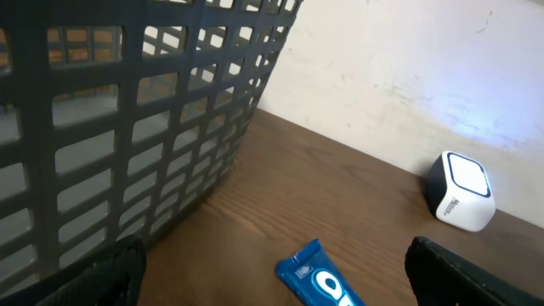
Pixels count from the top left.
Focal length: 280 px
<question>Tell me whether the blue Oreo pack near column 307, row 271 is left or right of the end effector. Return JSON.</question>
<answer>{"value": "right"}</answer>
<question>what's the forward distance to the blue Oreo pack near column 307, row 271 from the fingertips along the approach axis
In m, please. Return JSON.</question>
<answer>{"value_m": 0.123}</answer>
